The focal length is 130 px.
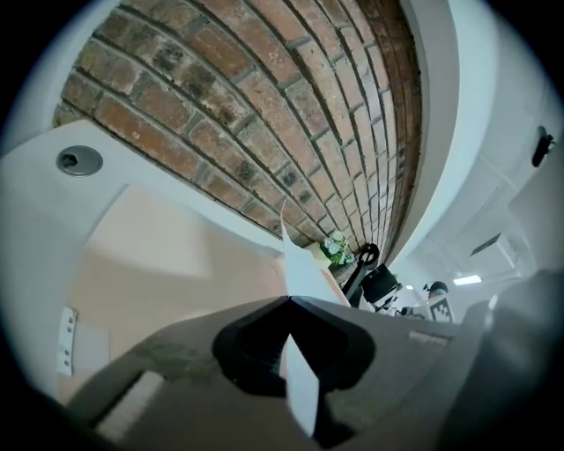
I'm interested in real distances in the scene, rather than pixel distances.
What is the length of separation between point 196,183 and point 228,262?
16.5 centimetres

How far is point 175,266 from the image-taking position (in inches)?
4.91

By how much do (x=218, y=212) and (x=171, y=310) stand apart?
19.5 cm

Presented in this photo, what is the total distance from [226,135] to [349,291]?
0.913 metres

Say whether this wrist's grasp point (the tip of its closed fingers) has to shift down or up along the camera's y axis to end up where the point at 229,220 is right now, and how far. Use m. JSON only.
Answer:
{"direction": "up", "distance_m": 0.070}

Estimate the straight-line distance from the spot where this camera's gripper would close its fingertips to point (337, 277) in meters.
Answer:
1.244

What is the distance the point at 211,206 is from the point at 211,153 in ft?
0.330

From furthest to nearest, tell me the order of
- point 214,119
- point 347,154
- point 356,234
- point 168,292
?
point 356,234 > point 347,154 > point 214,119 > point 168,292

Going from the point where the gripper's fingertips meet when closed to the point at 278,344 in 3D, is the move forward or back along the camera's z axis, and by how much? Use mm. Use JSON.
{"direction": "back", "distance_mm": 26}

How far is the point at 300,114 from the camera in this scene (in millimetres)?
205

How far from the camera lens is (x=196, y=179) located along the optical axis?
0.717 feet

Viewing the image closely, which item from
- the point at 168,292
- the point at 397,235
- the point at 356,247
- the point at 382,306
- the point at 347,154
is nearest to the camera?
the point at 168,292

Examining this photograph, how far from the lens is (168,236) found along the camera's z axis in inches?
5.36

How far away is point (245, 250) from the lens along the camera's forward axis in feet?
0.822

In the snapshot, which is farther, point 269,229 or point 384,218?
point 384,218

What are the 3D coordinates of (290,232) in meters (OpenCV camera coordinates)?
(0.018, 0.016, 0.442)

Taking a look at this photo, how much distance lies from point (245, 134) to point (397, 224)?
1.221 m

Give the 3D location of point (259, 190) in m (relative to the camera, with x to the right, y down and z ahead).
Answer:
(-0.057, -0.085, 0.292)

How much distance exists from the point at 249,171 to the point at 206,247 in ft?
0.550

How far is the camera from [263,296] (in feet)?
0.676

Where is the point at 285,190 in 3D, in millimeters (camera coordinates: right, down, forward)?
(1, -92, 317)

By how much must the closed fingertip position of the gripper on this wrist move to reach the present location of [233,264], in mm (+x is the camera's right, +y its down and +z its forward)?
(-90, 6, 93)

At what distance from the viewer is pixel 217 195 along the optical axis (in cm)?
25.9

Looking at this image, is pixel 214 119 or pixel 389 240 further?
pixel 389 240

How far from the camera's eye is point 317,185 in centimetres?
34.3

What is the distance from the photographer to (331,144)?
272 mm
